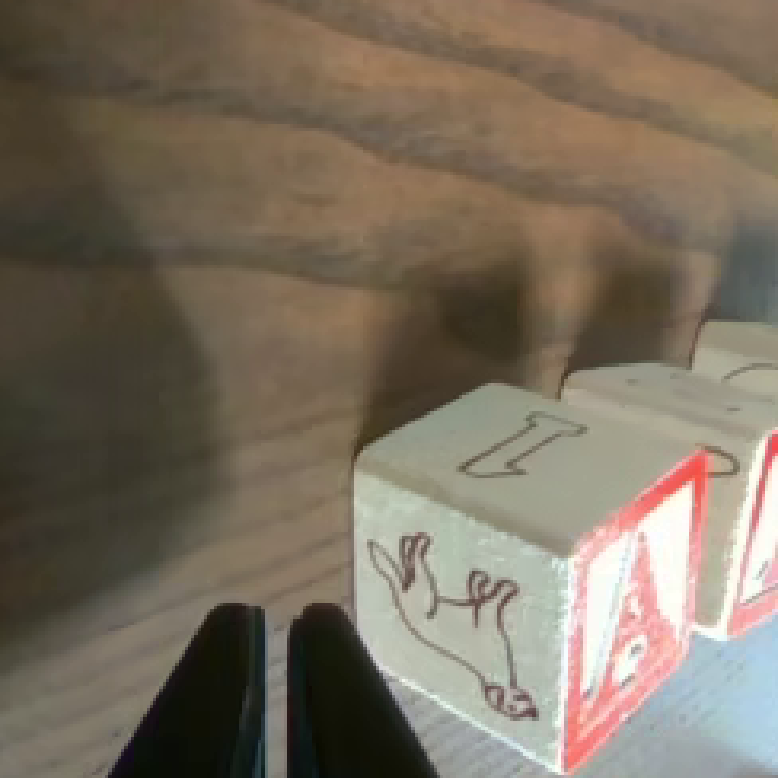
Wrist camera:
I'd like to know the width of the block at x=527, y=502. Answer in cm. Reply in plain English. Something like 4.4 cm.
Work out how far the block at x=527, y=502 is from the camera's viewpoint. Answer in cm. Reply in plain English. 11.1 cm, roughly.
